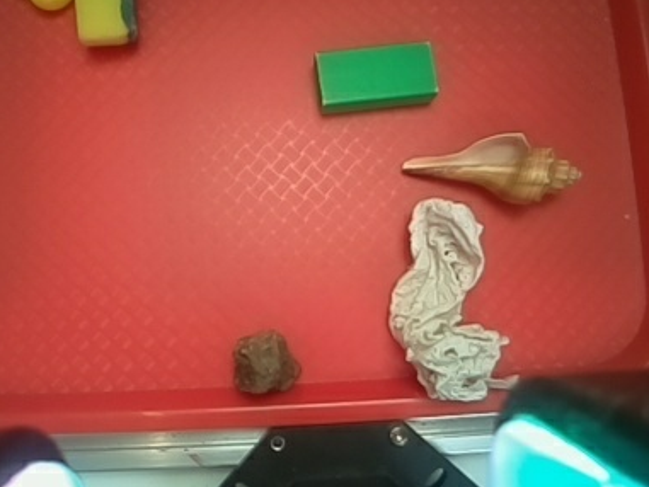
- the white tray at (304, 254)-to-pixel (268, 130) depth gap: Not in view.
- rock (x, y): (264, 360)
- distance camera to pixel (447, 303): 27.9 cm.
